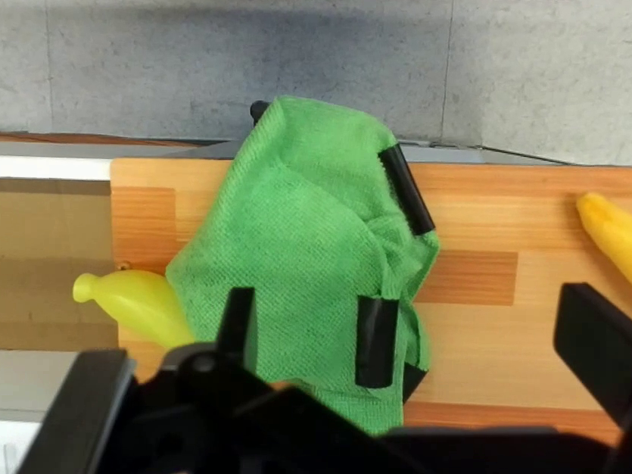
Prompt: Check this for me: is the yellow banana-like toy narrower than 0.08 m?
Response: yes

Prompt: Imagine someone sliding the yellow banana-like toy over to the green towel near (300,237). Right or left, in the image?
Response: right

